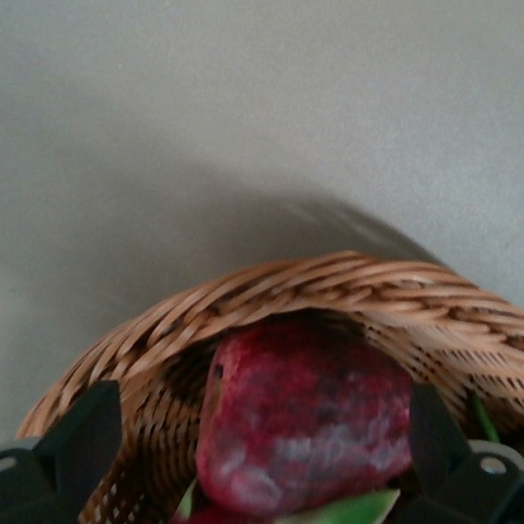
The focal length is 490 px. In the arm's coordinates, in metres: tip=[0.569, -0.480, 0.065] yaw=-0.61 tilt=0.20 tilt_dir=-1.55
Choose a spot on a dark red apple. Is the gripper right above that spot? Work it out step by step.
Dark red apple: at (305, 416)
Where the gripper would land: (264, 403)
Error right in the picture ≈ 0.014 m
Error up in the picture ≈ -0.005 m
Picture right, in the arm's axes = (cos(yaw), sin(yaw)) = (cos(-0.61), sin(-0.61)) = (0.820, -0.573)
Picture up, in the arm's axes = (-sin(yaw), cos(yaw)) = (0.573, 0.820)
Move = error right × picture right + error up × picture up = 0.014 × (0.820, -0.573) + (-0.005) × (0.573, 0.820) = (0.009, -0.012) m
New position = tip + move = (0.569, -0.480) + (0.009, -0.012) = (0.578, -0.492) m
Length of the move = √(0.009² + (-0.012)²) = 0.015 m
Lined up (within 0.02 m)? 0.015 < 0.02, so yes
